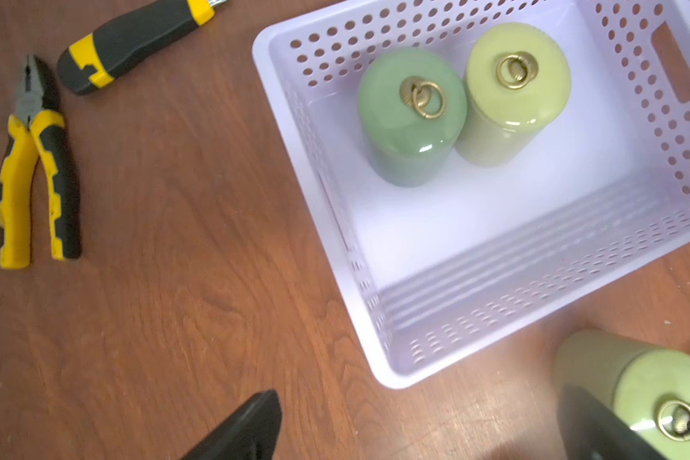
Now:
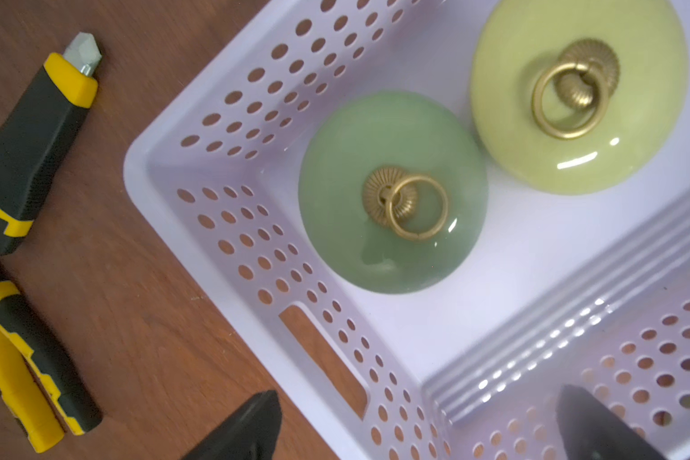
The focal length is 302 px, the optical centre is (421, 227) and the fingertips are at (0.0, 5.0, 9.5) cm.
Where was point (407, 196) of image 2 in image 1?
[425, 93]
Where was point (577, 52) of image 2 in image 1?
[520, 54]
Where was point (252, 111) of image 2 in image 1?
[333, 49]
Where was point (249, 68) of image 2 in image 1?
[350, 18]
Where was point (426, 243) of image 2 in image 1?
[427, 124]
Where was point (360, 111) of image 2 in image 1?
[408, 51]
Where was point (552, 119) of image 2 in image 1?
[505, 79]
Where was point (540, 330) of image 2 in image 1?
[470, 272]
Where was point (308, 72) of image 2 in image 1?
[373, 43]
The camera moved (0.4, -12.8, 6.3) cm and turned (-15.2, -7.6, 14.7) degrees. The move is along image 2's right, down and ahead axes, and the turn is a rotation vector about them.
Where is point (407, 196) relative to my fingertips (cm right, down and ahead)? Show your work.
Match in image 1: (425, 93)
Lens distortion: small
Without the rotation = (425, 93) rotated by (15.2, 7.6, -14.7) degrees = (417, -20)
Shift in y = -20 - 196 = -216 px
Pixels from centre = -20 - 227 = -247 px
Depth = (focal length × move down - pixels from centre × move ahead) / shift = (302 × (-12.8) - (-247) × 6.3) / (-216) = (-3865.6 - (-1556.1)) / (-216) = -2309.5 / (-216) = 10.7 cm
Right of the camera = (x - centre x) × depth / focal length = (407 - 421) × 10.7 / 302 = -0.5 cm
Down from the camera = (y - centre y) × depth / focal length = (196 - 227) × 10.7 / 302 = -1.1 cm
Offset = (right, down, depth) - fingertips = (-0.5, -1.1, 10.7) - (0.0, 5.0, 9.5) = (-0.5, -6.1, 1.2) cm
If I closed now, would that point be between the fingertips? no
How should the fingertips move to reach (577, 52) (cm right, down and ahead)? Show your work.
Match in image 1: (520, 54)
Lens distortion: small
Without the rotation = (520, 54) rotated by (15.2, 7.6, -14.7) degrees = (522, -123)
Shift in y = -123 - 52 = -175 px
Pixels from centre = -123 - 227 = -350 px
Depth = (focal length × move down - pixels from centre × move ahead) / shift = (302 × (-12.8) - (-350) × 6.3) / (-175) = (-3865.6 - (-2205)) / (-175) = -1660.6 / (-175) = 9.5 cm
Right of the camera ≈ 4.9 cm
Down from the camera ≈ -5.2 cm
Offset = (right, down, depth) - fingertips = (4.9, -5.2, 9.5) - (0.0, 5.0, 9.5) = (4.9, -10.2, 0.0) cm
If I closed now, would that point be between the fingertips? no
